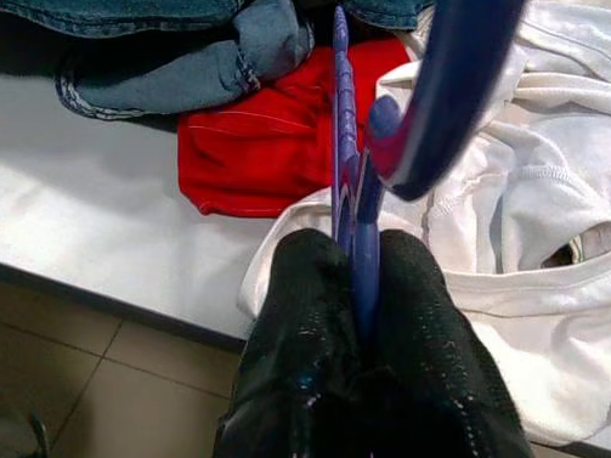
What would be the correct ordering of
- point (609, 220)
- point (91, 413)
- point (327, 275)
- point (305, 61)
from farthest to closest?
point (91, 413)
point (305, 61)
point (609, 220)
point (327, 275)

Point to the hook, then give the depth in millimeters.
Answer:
[460,55], 43 millimeters

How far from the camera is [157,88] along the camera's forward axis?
0.286 metres

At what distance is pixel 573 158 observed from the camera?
0.257 metres

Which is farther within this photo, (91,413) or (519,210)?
(91,413)

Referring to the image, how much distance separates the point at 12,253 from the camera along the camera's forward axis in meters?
0.232

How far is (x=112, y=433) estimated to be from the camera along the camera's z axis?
2.834 ft

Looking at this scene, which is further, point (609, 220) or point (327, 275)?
point (609, 220)

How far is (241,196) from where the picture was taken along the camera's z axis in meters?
0.278

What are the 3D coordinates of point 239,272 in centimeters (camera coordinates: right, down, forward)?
(-3.4, 2.3, 25.5)

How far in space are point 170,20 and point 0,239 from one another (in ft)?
0.458

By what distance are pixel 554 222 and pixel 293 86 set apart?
0.528 feet

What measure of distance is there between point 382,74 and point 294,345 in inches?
10.09

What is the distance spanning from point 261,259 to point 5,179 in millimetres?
143

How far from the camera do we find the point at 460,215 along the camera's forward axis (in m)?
0.253

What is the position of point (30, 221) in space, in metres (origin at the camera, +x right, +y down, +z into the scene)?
(-0.136, -0.004, 0.245)

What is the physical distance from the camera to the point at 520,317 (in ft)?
0.803

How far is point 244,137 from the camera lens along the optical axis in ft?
0.891
